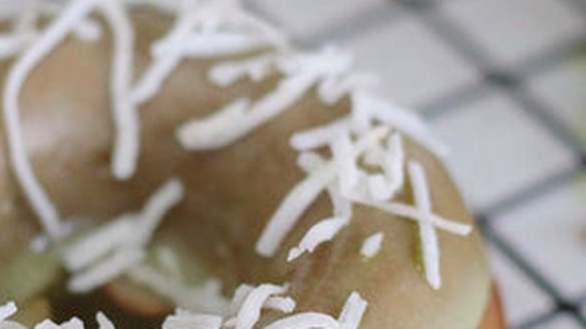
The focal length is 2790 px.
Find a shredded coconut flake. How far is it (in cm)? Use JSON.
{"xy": [425, 224], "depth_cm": 28.6}
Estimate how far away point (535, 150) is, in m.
0.351
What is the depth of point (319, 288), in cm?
28.0
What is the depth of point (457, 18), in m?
0.374
